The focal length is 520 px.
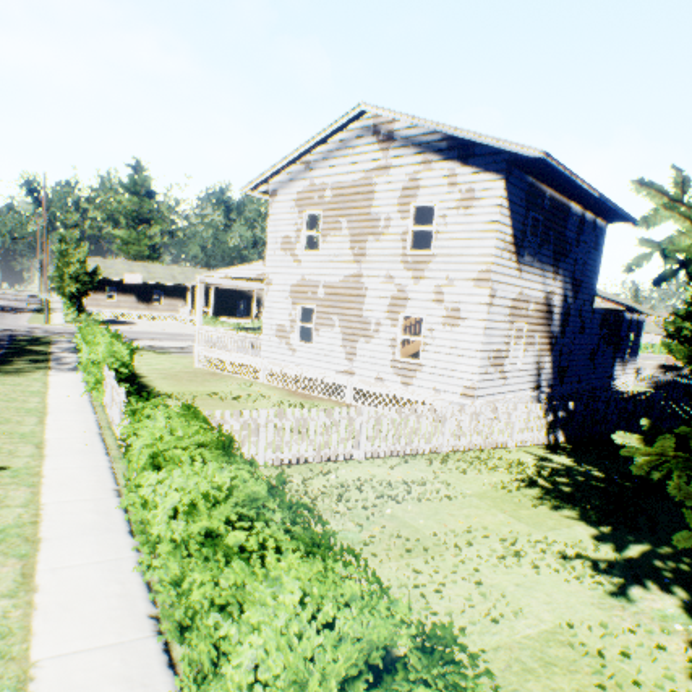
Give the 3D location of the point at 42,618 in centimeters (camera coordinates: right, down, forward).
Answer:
(-316, 284, 511)

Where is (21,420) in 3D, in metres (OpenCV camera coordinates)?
(-8.06, 1.88, 12.77)

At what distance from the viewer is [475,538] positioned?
8174 millimetres

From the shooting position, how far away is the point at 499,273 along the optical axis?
16.0 metres

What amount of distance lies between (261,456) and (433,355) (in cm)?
786

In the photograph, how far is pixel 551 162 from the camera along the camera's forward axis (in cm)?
1478

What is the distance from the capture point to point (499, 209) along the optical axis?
1551 centimetres

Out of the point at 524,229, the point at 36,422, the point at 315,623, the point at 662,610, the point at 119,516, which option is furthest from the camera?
the point at 524,229

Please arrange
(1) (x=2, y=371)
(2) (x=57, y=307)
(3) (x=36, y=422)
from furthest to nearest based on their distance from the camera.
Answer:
(2) (x=57, y=307), (1) (x=2, y=371), (3) (x=36, y=422)

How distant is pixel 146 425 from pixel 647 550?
26.7ft

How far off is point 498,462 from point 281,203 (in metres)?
13.9

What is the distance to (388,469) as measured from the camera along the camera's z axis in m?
11.5

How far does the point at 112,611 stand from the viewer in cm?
532

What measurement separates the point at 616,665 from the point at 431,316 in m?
12.5

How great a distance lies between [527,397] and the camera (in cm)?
1930

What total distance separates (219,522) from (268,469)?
281 inches

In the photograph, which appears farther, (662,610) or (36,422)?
(36,422)

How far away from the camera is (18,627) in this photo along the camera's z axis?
16.1ft

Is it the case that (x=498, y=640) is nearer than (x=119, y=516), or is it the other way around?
(x=498, y=640)

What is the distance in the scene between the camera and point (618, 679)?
197 inches

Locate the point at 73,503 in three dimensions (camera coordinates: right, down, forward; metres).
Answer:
(-4.36, 2.53, 8.07)

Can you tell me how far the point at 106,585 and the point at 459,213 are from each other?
14006mm

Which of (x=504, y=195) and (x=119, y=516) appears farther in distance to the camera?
(x=504, y=195)
